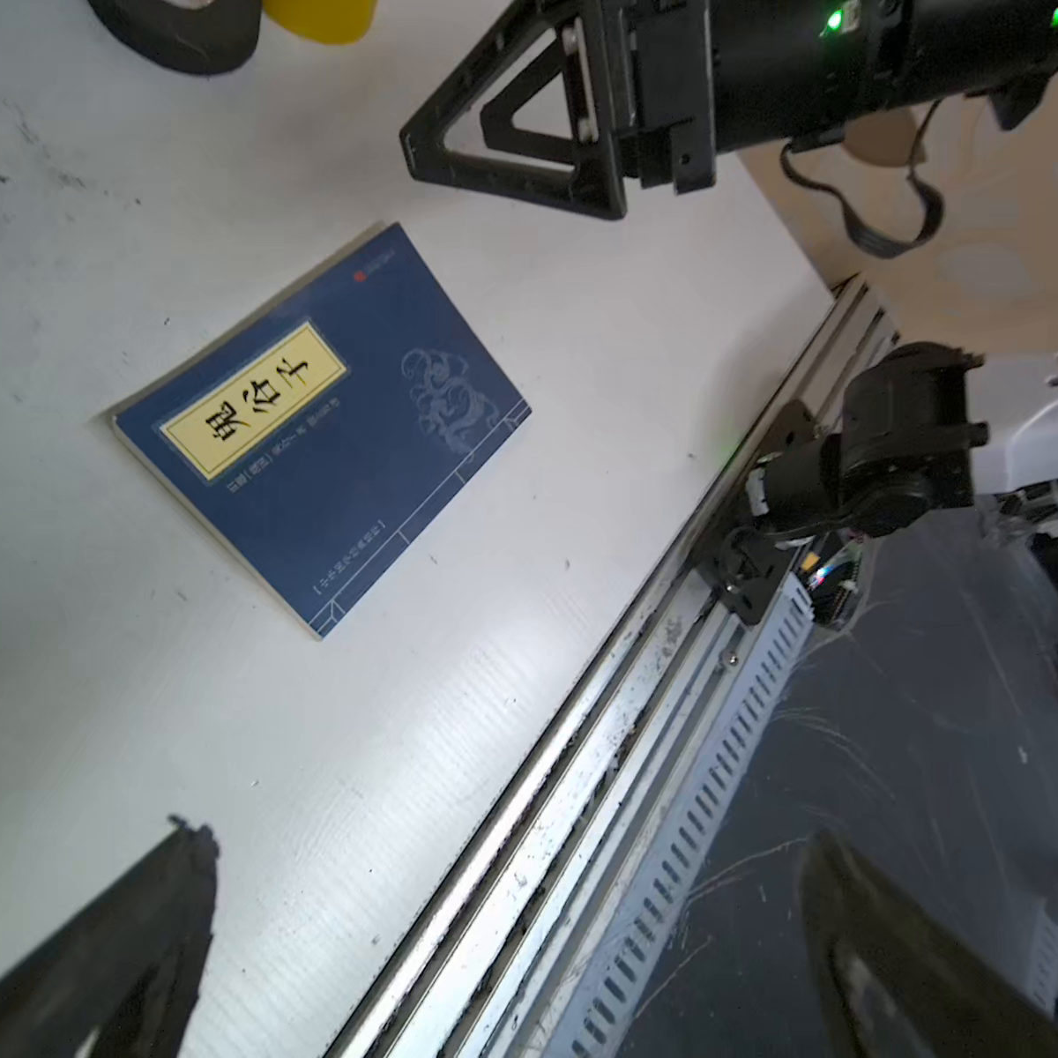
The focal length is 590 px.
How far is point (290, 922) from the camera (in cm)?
26.0
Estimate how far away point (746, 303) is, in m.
0.51
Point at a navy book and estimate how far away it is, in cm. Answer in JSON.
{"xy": [318, 435], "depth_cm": 30.8}
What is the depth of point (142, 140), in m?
0.30
